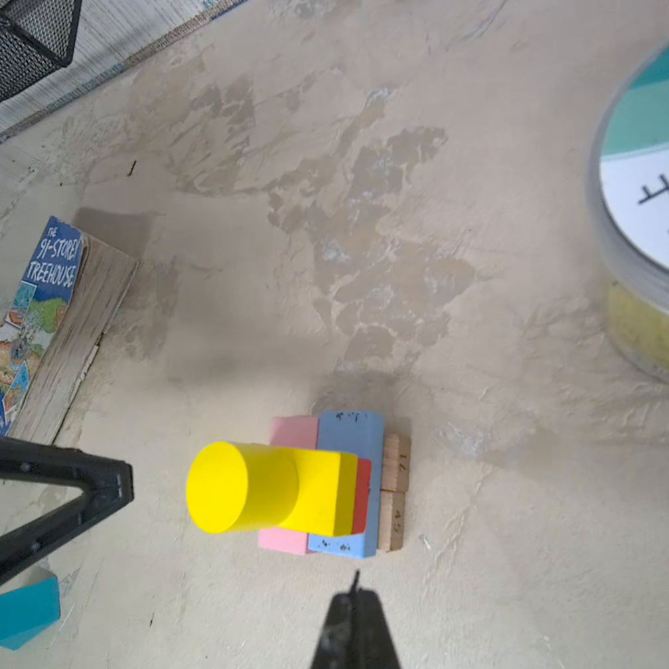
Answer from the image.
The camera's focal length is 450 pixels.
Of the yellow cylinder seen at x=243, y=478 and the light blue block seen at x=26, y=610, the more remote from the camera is the light blue block.
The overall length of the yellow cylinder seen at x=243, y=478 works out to 4.1 centimetres.
